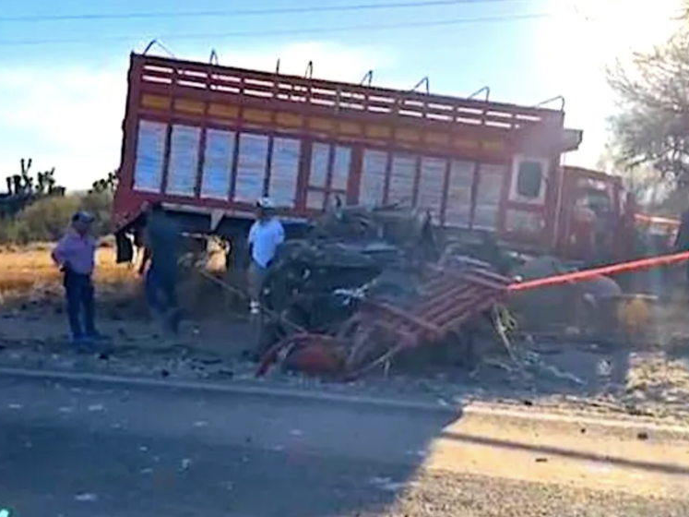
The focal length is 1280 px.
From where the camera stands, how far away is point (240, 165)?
1744 cm

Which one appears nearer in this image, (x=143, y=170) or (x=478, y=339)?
(x=478, y=339)

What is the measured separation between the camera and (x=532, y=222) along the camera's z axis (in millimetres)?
17295

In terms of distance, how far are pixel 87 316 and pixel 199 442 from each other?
5.55 meters

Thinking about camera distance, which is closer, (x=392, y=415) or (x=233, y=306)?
(x=392, y=415)

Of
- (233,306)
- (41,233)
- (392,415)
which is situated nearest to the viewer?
(392,415)

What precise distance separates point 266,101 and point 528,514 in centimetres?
1189

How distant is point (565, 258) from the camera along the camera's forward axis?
1794 cm

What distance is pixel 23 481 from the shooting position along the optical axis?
253 inches

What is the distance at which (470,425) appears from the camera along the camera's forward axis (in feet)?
27.6

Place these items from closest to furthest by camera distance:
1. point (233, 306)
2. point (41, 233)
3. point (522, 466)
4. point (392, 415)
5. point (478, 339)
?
point (522, 466), point (392, 415), point (478, 339), point (233, 306), point (41, 233)

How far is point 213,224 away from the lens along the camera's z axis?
17575mm

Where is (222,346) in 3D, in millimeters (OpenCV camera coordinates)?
(-1238, 896, 13026)

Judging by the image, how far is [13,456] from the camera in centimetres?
698

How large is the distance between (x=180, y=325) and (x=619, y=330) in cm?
520

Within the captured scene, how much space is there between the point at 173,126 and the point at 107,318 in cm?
303

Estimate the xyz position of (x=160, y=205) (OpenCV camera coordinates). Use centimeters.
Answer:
(-252, -73, 1752)

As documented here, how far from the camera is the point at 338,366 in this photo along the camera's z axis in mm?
10406

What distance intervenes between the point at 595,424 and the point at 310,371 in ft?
8.68

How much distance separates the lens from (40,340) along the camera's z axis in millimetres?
12935

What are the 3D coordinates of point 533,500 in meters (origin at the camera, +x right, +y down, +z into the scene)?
(0.93, 1.19, 6.30)

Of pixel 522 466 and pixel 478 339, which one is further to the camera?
pixel 478 339

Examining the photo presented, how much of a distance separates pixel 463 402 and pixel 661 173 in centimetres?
2897
